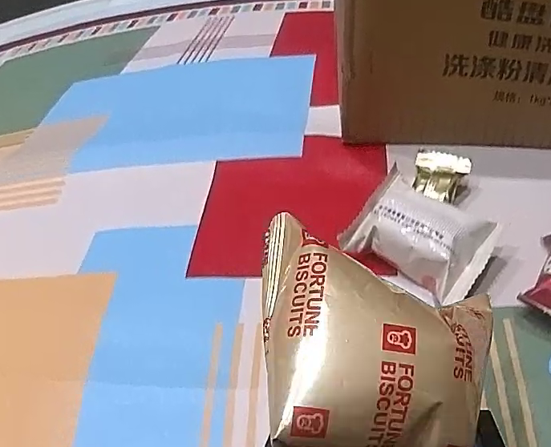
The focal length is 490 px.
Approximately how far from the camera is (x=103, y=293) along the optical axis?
0.745 feet

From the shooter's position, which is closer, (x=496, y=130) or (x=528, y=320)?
(x=528, y=320)

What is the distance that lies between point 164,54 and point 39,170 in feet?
0.58

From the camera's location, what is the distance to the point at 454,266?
0.618 ft

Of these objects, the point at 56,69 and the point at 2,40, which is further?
the point at 2,40

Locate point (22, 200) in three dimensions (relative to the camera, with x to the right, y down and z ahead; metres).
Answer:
(-0.168, -0.020, 0.296)

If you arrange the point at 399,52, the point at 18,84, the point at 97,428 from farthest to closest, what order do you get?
the point at 18,84 → the point at 399,52 → the point at 97,428

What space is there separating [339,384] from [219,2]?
55.2 centimetres

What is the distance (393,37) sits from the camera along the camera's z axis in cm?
23.1

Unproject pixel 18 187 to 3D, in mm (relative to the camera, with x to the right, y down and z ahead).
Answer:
(-179, -31, 308)

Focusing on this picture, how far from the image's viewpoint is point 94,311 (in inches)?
8.65

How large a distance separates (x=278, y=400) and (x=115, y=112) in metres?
0.32

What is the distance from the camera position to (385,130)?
270mm

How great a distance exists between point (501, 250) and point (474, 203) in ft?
0.12

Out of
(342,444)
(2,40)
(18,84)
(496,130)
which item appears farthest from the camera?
(2,40)

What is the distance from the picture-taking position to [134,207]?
0.27 metres

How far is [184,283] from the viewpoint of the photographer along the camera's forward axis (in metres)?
0.23

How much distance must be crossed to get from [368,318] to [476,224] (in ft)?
0.40

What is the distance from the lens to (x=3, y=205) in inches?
11.68

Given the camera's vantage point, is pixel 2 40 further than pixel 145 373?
Yes

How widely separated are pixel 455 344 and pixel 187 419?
0.12 metres

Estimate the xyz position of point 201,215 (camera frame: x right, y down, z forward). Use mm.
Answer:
(-39, -5, 257)

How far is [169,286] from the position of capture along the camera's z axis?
0.22 metres
